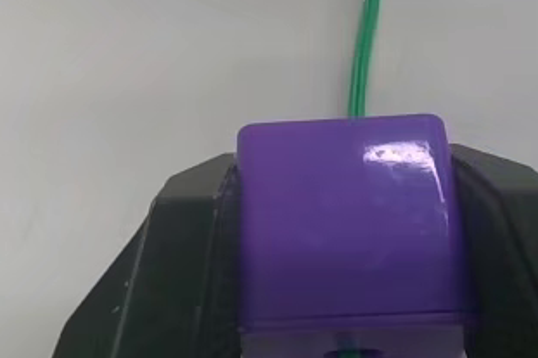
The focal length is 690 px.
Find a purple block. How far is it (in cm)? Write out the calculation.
Position in the image: (353, 258)
Edge pixels: (346, 119), (355, 347)
Size in the image = sqrt((355 - 346)**2 + (347 - 119)**2) = 228 px
True size ~ 2.8 cm
Depth = focal length * true size / size in the image = 690 * 2.8 / 228 = 8.5 cm
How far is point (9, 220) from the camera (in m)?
0.126
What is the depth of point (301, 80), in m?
0.125
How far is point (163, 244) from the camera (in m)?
0.071
